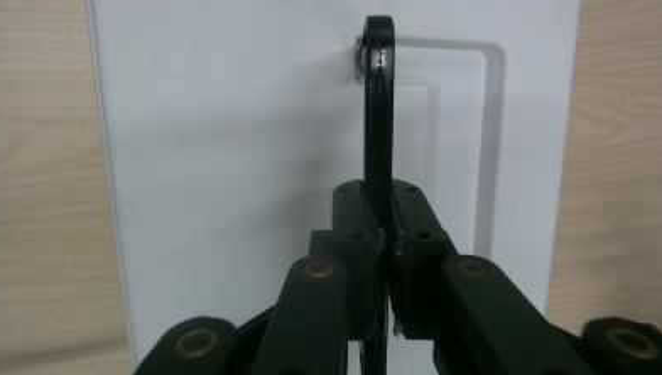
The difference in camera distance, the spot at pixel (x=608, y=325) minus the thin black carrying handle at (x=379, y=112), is -3.2 cm.
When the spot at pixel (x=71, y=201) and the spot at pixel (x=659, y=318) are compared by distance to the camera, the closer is the spot at pixel (x=71, y=201).
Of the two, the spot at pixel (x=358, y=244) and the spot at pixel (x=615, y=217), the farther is the spot at pixel (x=615, y=217).
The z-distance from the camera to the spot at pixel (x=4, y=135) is 24.2 cm.
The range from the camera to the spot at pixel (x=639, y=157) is 35.8 cm.
